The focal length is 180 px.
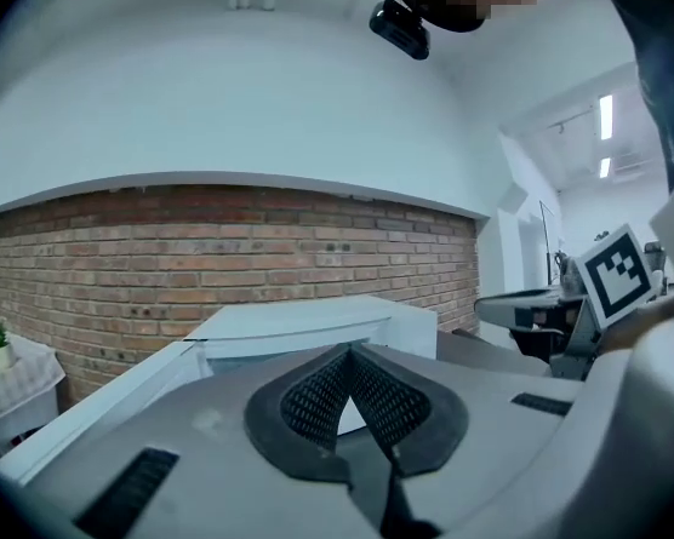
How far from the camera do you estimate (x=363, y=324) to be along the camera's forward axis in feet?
1.038

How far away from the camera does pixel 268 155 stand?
0.523 meters

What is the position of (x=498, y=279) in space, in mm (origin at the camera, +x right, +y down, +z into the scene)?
(1079, 83, 981)

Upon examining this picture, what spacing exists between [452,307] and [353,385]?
3.751 feet

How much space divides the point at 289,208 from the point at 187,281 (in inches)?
18.02

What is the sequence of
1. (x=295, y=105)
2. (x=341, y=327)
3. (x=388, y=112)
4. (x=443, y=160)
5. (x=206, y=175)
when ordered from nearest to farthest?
(x=341, y=327)
(x=206, y=175)
(x=295, y=105)
(x=388, y=112)
(x=443, y=160)

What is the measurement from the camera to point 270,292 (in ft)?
2.140

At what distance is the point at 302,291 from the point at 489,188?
1362mm

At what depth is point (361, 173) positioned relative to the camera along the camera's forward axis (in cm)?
64.3

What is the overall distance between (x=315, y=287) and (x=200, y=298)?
0.422m

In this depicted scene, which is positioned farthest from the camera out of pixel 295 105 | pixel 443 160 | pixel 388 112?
pixel 443 160

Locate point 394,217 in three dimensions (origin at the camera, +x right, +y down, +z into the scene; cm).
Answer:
(28.3, -25.6, 85.2)

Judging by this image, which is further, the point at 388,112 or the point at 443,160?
the point at 443,160

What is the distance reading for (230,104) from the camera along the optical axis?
0.466 metres

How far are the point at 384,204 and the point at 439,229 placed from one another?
40.3cm

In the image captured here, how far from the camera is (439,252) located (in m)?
0.962

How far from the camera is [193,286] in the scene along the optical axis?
0.554 meters

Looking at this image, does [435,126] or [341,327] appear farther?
[435,126]

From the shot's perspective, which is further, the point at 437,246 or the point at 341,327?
the point at 437,246

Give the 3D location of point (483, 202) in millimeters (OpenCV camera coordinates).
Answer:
(971, -433, 968)

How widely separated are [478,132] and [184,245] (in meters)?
1.875

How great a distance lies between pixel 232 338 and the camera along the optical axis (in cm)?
24.2

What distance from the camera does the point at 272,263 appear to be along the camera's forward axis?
0.656 meters
